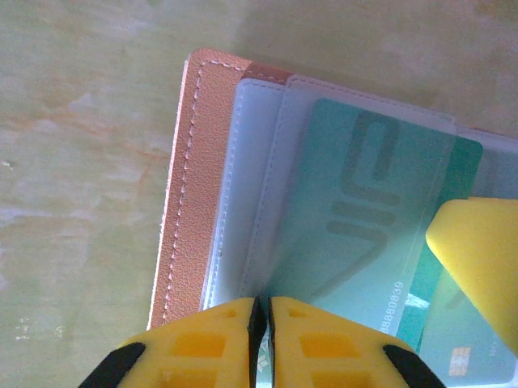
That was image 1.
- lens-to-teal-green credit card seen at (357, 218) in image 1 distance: 3.5 in
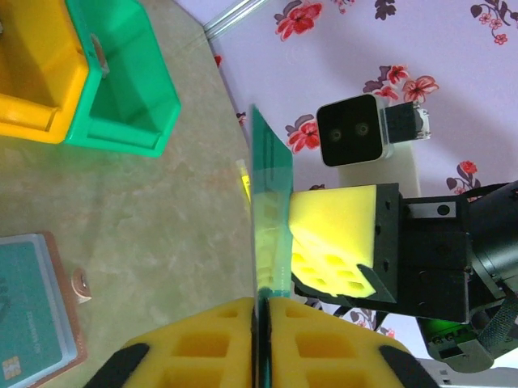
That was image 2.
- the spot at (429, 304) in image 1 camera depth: 4.0 in
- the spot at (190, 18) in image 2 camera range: 29.1 in
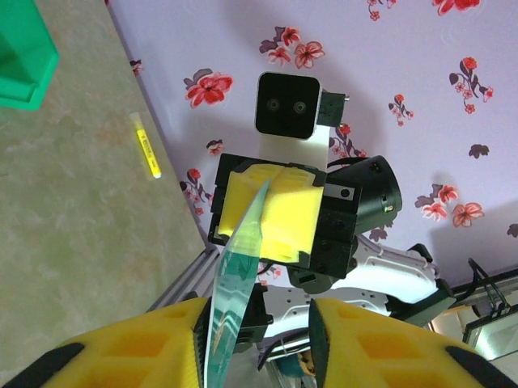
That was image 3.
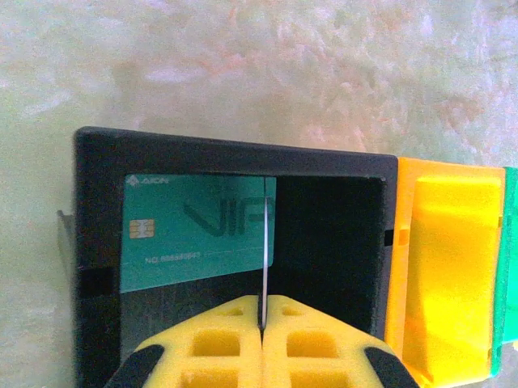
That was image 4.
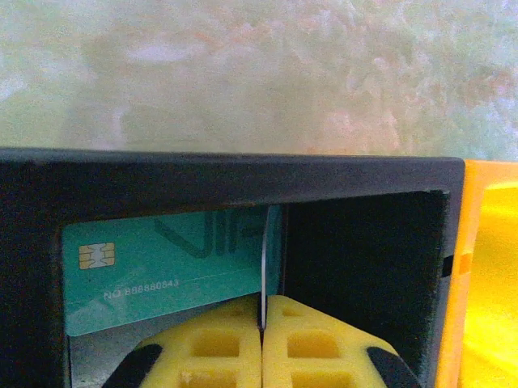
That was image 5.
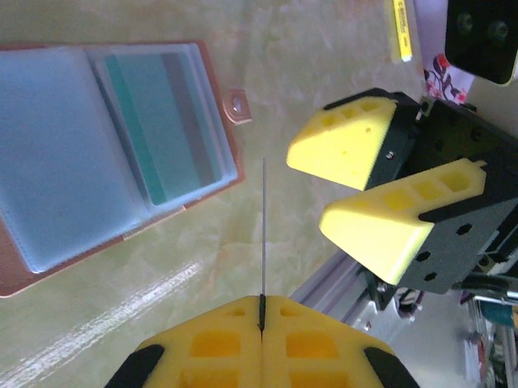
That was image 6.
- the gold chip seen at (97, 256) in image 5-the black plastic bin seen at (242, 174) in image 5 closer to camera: the black plastic bin
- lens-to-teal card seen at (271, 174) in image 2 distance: 4.0 in
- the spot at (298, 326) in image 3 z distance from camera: 18.3 in
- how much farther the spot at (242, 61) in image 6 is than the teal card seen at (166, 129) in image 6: 2.4 in
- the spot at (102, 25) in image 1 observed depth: 3.1 in
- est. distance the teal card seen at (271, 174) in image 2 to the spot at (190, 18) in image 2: 30.5 in
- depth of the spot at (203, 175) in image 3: 30.9 in
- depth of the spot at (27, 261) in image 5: 1.6 in
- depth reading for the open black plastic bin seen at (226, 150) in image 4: 3.5 in
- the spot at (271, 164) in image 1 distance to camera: 3.2 in
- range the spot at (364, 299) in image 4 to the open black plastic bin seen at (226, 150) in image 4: 3.7 in
